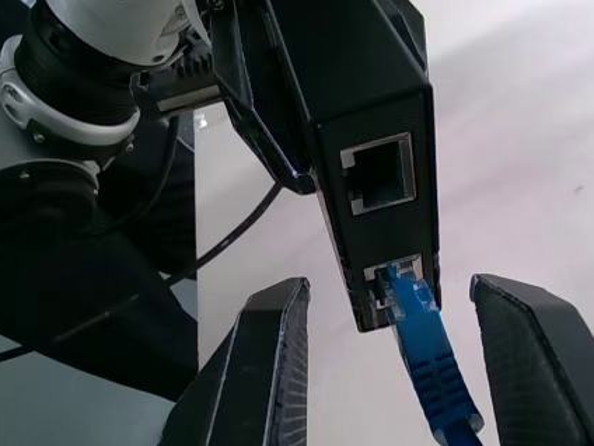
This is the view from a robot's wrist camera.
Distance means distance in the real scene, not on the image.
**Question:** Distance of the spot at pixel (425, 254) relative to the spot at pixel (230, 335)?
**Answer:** about 0.048 m

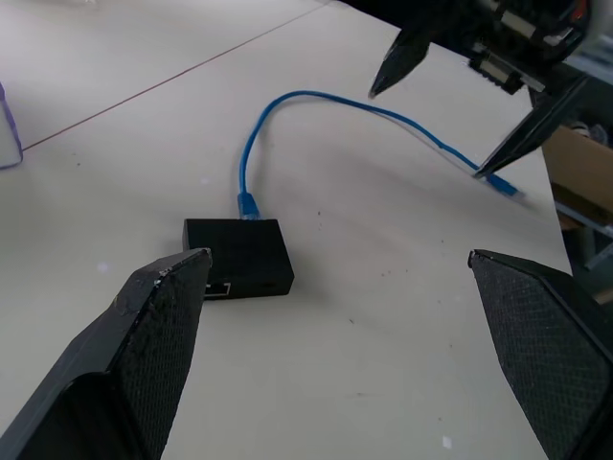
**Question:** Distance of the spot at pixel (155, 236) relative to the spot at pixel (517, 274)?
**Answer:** about 0.191 m

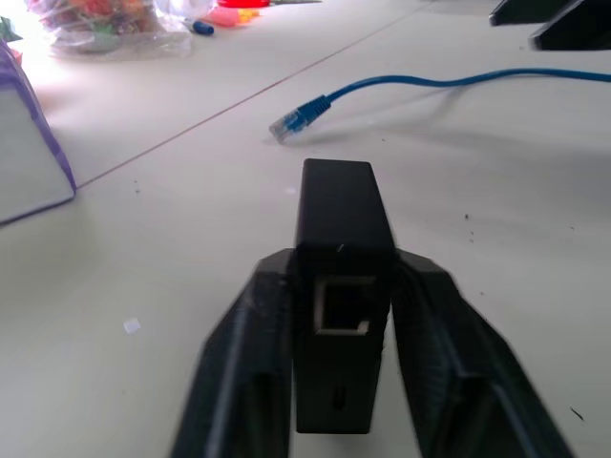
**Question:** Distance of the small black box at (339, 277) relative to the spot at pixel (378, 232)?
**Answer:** about 0.014 m

